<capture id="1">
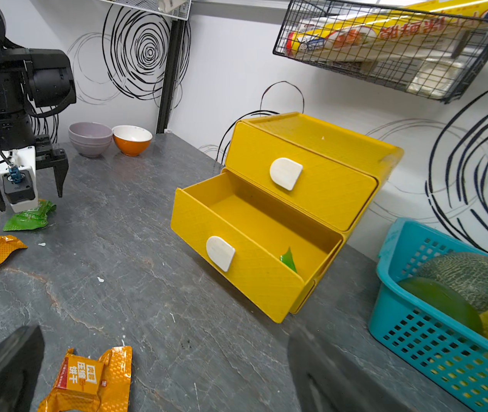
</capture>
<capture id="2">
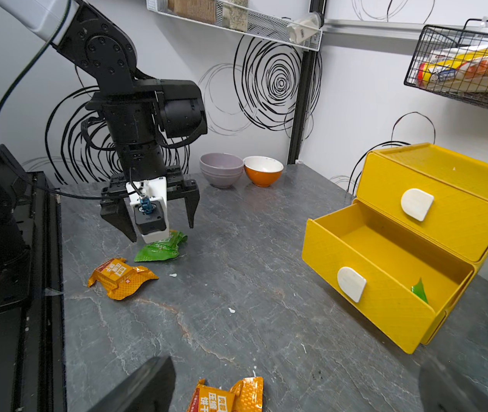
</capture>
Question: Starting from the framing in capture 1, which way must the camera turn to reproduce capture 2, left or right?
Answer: left

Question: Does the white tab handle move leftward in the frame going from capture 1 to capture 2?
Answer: no

